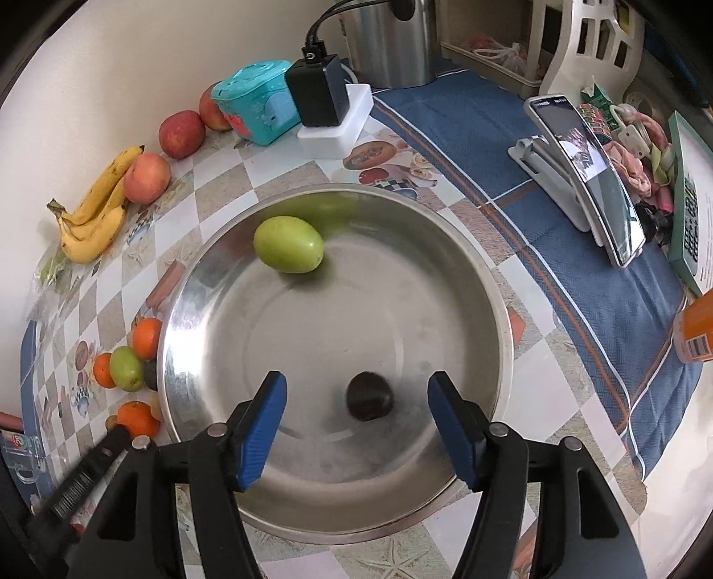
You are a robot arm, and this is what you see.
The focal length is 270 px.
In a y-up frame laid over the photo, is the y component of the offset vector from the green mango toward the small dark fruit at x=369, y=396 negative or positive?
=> Negative.
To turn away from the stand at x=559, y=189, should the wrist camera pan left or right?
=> Left.
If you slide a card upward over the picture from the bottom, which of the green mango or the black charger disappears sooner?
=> The green mango.
